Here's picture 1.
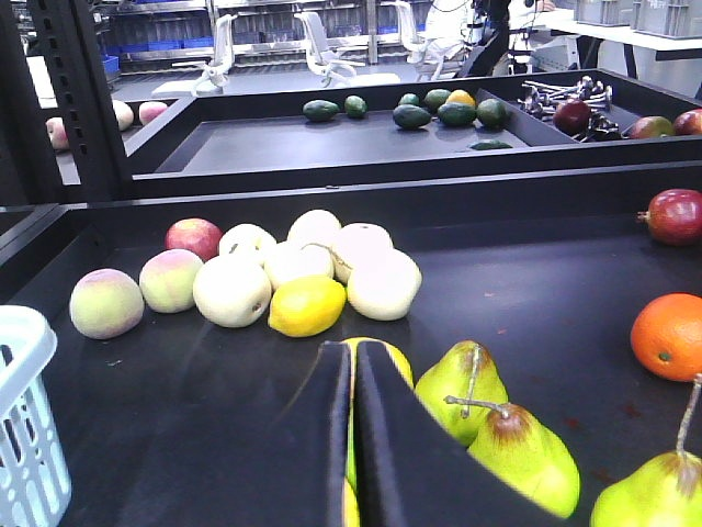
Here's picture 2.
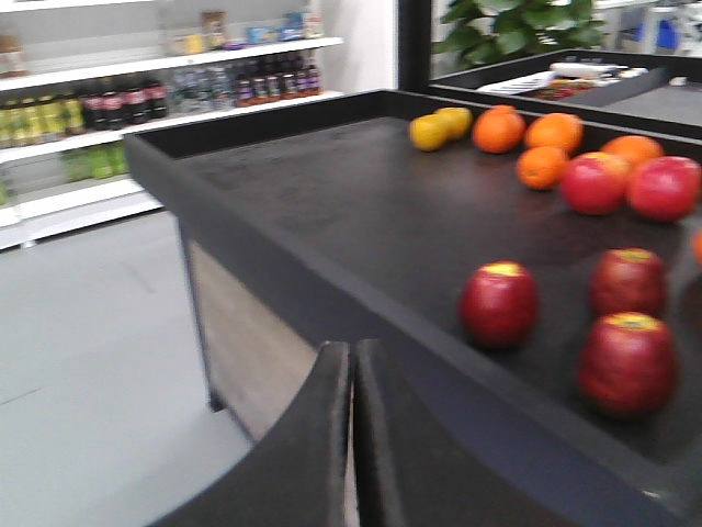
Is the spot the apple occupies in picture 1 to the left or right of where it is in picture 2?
left

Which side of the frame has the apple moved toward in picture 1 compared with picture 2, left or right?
left

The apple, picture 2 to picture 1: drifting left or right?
left

